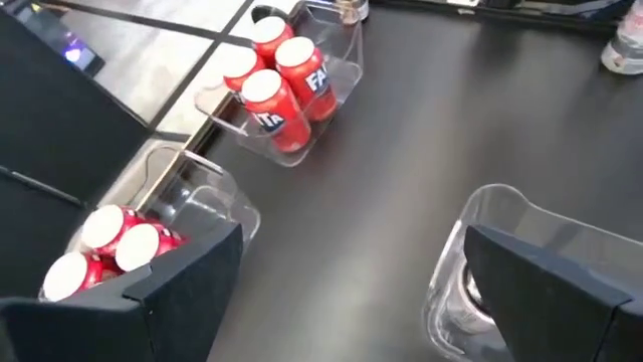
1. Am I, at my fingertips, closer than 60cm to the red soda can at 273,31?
yes
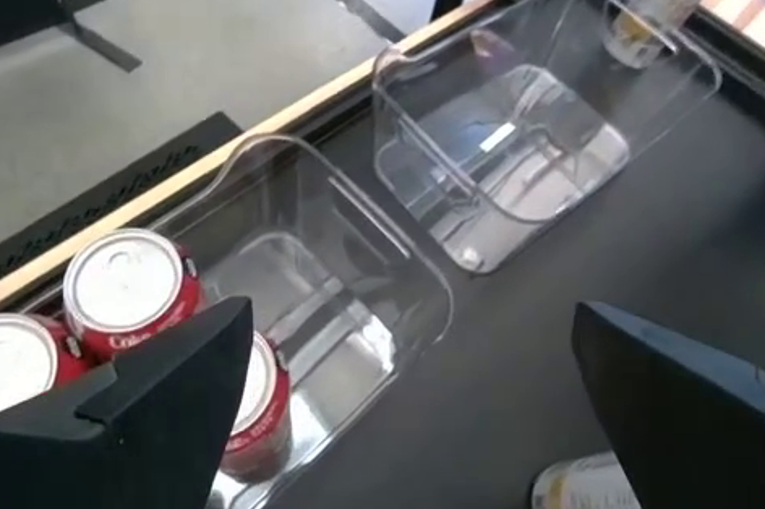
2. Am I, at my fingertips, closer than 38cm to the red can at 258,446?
yes
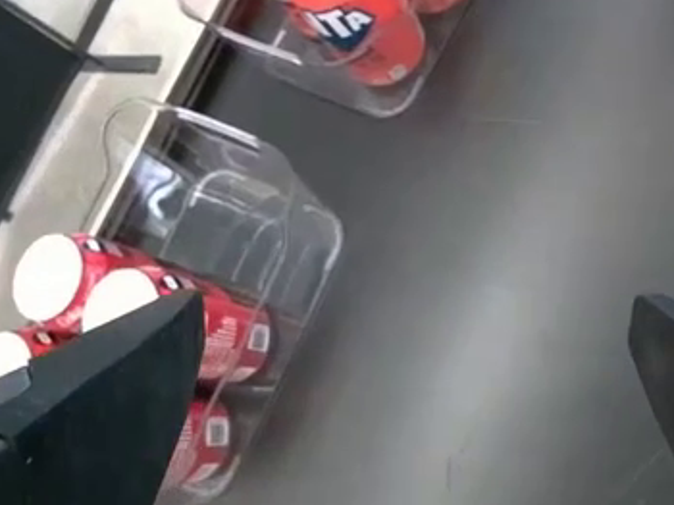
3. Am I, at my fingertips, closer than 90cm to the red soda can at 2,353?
yes
